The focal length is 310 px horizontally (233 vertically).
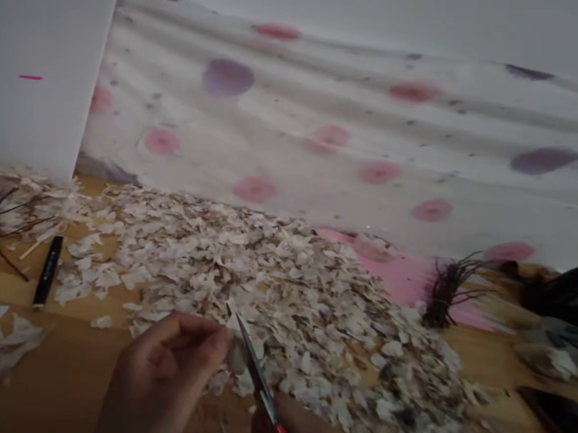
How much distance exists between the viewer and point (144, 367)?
20.8 cm

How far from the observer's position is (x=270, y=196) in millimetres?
731

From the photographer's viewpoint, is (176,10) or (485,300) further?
(485,300)

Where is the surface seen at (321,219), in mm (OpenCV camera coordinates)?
(69, 4, 791)

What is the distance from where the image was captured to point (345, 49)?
0.494 m

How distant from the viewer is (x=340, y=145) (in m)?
0.643

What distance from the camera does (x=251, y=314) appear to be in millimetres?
460

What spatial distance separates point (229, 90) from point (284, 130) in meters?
0.151

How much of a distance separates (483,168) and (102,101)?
77.8 centimetres

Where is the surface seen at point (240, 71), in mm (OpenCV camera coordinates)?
(-78, -337, 493)

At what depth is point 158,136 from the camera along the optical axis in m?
0.569

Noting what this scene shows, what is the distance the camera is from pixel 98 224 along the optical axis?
50.0 centimetres

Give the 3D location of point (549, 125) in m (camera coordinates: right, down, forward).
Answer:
(0.438, -0.221, 0.656)

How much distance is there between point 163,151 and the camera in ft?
1.963

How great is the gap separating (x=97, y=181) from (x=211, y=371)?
61.0 cm

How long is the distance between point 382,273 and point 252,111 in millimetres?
515

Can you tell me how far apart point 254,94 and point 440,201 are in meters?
0.508

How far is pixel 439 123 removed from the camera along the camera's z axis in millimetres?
626

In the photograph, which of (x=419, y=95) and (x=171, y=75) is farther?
(x=419, y=95)

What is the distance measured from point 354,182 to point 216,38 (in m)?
0.468

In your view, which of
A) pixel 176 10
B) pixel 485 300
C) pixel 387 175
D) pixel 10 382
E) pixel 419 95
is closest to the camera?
pixel 10 382

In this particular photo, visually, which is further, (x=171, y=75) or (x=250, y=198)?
(x=250, y=198)

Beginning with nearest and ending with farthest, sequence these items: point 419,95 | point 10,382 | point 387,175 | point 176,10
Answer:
point 10,382, point 176,10, point 419,95, point 387,175
